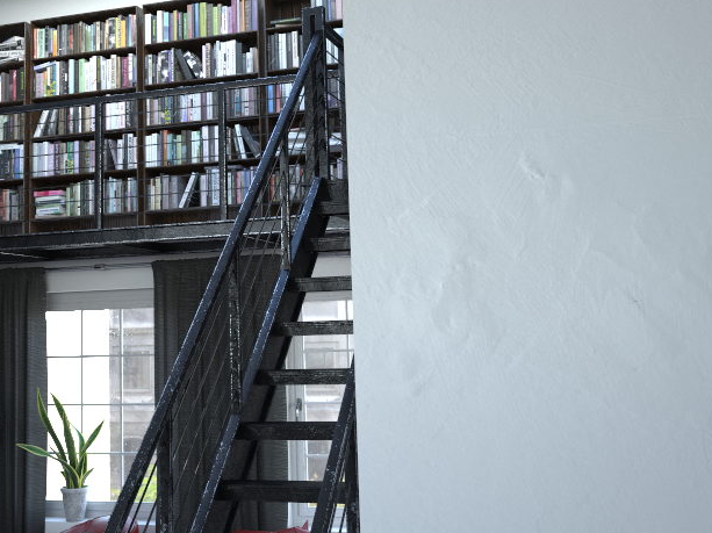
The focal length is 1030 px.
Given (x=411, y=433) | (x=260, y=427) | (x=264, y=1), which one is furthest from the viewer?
(x=264, y=1)

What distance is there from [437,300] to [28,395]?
5.99m

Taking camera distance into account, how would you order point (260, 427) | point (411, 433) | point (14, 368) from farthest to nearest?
point (14, 368), point (260, 427), point (411, 433)

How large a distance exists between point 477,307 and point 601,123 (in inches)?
15.4

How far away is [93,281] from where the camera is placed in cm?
727

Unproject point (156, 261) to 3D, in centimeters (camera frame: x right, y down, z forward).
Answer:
(-137, -3, 703)

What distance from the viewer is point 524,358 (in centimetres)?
184

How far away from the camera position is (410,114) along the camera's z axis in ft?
6.31

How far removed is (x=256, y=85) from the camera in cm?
600

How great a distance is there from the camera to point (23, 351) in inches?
285

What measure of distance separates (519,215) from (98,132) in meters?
4.85

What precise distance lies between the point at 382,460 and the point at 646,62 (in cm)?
85

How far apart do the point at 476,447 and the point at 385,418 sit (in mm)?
173

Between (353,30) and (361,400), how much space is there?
0.70 m

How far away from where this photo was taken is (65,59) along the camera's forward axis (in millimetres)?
7206

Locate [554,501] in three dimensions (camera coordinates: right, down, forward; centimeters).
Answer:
(34, 40, 182)

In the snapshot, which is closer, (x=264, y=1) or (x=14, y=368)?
(x=264, y=1)

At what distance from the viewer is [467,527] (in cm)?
186

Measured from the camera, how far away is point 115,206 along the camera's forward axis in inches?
274

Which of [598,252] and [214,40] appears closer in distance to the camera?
[598,252]

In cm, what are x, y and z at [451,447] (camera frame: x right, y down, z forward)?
(17, 32, 187)

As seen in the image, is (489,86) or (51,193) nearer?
(489,86)

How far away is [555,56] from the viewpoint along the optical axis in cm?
186
